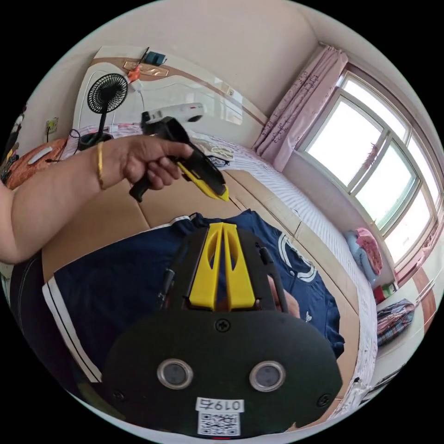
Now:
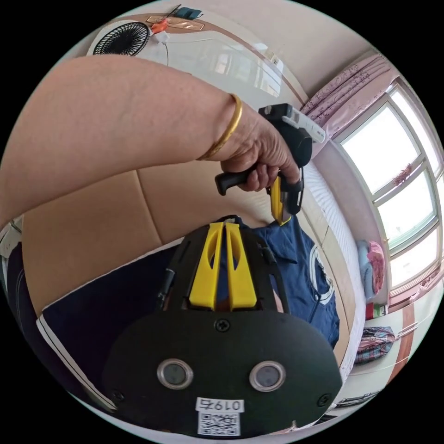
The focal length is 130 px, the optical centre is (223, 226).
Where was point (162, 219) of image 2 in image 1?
[141, 213]
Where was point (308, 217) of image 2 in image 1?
[274, 215]
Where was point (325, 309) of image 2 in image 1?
[310, 286]
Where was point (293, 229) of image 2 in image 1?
[256, 222]
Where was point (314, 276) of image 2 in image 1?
[286, 256]
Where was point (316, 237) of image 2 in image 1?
[286, 229]
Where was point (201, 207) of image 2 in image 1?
[169, 207]
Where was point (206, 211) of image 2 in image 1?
[173, 209]
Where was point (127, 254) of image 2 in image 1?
[116, 232]
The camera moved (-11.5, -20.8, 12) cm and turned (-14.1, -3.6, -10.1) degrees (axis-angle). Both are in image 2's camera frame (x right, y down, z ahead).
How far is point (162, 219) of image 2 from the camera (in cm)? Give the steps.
Same point in image 1: (141, 213)
Lens distortion: too large to triangulate
Depth by eye ≈ 35.1 cm
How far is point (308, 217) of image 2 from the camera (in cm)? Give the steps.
Same point in image 1: (274, 215)
Lens distortion: too large to triangulate
Depth by eye ≈ 88.2 cm
